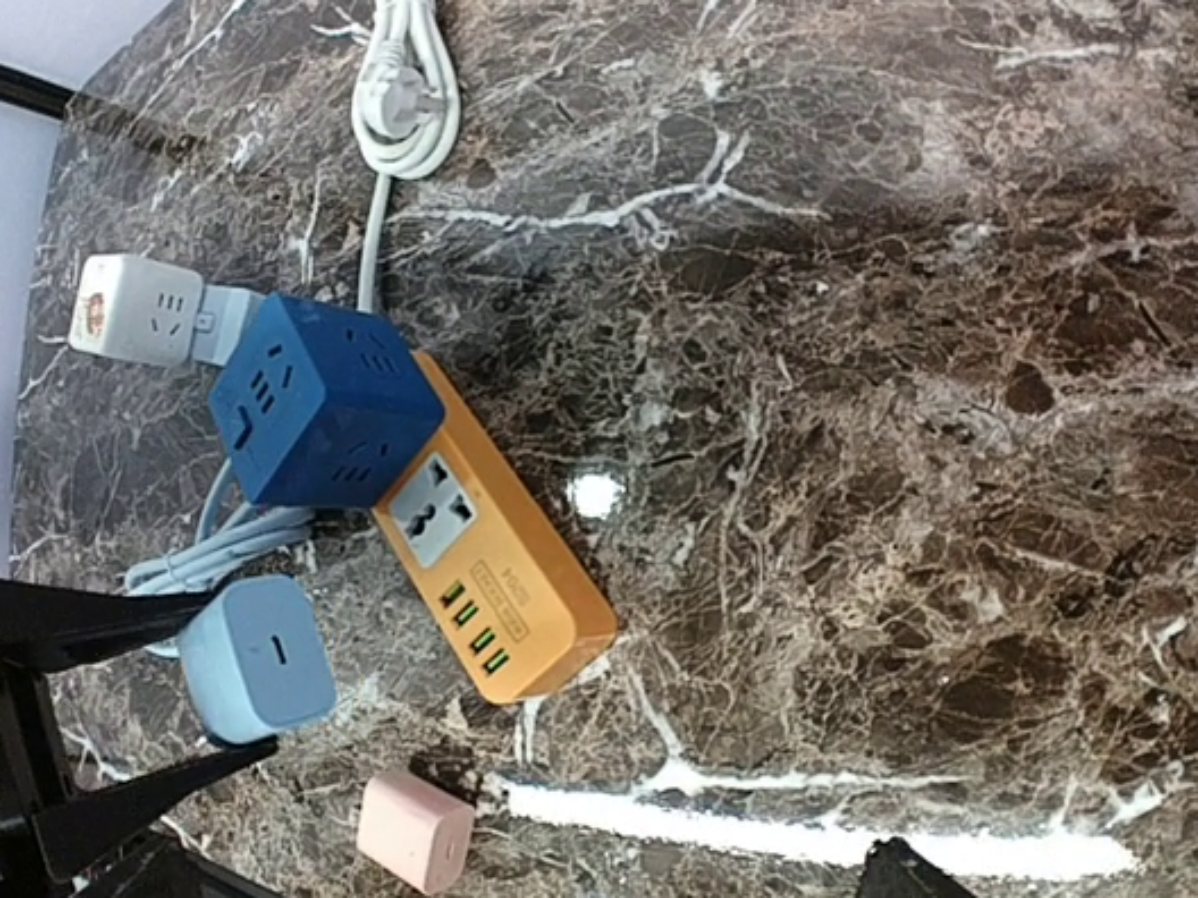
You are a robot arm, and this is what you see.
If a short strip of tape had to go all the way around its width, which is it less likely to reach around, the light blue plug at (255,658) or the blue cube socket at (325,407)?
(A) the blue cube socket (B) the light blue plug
(A)
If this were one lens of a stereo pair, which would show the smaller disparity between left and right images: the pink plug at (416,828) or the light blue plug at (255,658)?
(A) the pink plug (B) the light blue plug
(A)
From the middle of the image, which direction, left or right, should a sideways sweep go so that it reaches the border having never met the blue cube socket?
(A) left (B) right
(B)
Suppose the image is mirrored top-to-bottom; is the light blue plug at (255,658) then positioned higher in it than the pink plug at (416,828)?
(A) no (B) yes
(A)
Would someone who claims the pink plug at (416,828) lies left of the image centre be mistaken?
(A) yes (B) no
(B)
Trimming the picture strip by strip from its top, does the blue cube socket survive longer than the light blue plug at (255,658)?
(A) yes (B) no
(B)
